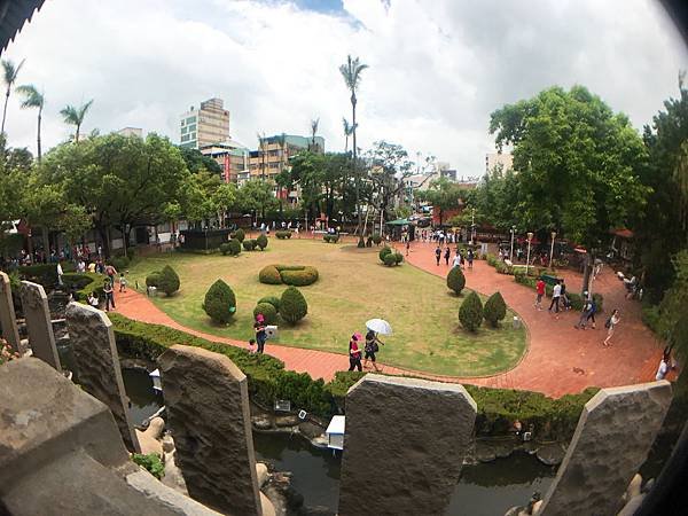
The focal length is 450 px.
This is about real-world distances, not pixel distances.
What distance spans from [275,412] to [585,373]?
325 inches

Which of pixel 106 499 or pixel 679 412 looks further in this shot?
pixel 679 412

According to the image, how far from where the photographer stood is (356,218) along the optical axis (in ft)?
168

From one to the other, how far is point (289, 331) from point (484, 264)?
17217 millimetres

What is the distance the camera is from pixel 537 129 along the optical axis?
1592 centimetres

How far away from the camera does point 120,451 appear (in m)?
3.50

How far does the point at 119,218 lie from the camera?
93.6ft

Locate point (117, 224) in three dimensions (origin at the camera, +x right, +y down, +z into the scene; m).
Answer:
(-14.53, -2.17, 29.12)

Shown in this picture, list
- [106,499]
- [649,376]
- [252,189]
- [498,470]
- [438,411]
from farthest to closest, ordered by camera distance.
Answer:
[252,189], [649,376], [498,470], [438,411], [106,499]

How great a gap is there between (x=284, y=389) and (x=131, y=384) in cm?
494

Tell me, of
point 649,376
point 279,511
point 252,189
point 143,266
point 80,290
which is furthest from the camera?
point 252,189

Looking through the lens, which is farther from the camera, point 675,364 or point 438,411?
point 675,364

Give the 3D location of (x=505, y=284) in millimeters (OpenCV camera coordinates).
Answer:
(8026, 1342, 22609)

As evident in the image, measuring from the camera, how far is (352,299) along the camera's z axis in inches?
760

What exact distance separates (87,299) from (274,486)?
41.8 feet

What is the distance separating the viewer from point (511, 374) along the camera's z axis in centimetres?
1229

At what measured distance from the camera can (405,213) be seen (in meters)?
51.4

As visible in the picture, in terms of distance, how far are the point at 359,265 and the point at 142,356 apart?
593 inches

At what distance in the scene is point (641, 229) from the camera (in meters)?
14.2

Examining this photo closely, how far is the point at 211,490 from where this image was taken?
613cm

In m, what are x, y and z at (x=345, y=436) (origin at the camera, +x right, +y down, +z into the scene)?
(0.02, 2.17, 5.51)

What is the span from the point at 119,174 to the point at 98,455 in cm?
2634
